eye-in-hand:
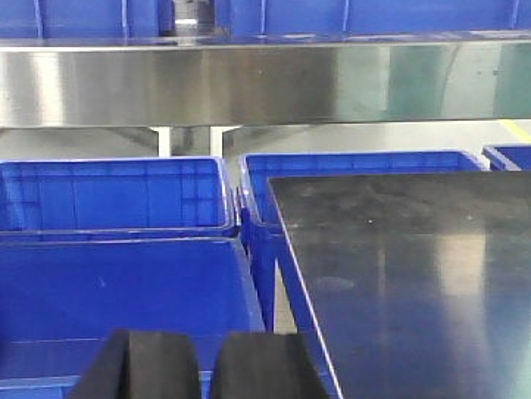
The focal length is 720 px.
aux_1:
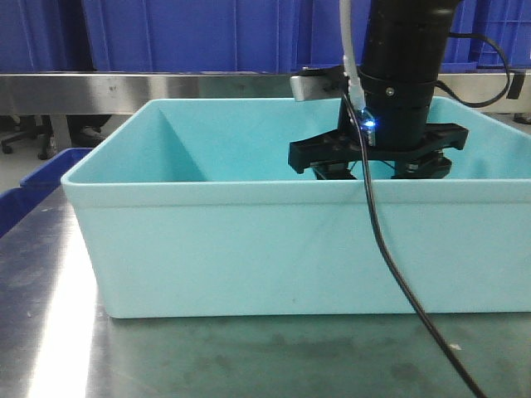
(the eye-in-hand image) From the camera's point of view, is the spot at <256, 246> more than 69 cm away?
Yes

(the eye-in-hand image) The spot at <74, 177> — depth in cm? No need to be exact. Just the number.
122

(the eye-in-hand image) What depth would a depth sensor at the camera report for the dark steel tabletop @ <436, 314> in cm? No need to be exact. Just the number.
41

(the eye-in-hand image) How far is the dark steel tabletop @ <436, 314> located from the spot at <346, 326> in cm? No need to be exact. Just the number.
5

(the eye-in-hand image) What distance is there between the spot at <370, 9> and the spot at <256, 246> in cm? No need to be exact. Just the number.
53

